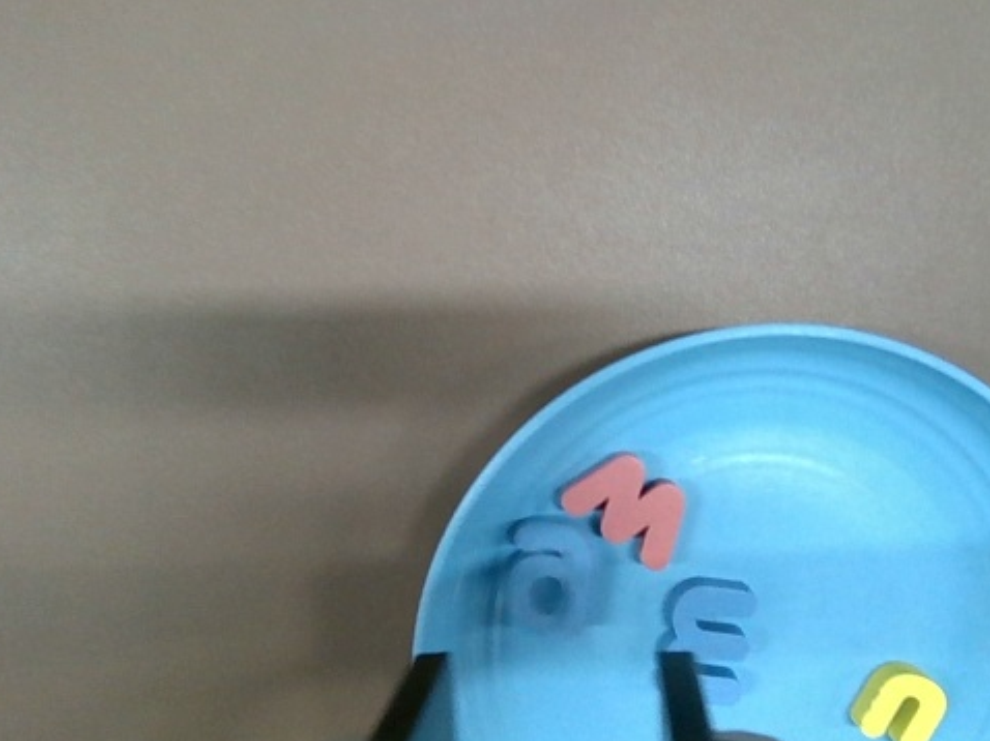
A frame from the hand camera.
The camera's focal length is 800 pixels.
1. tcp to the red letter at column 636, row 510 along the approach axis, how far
2.6 in
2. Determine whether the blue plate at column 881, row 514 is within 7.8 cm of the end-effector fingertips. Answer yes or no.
no
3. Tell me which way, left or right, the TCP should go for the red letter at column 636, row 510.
right
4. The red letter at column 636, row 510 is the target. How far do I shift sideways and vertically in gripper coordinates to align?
0.8 in right / 0.8 in up
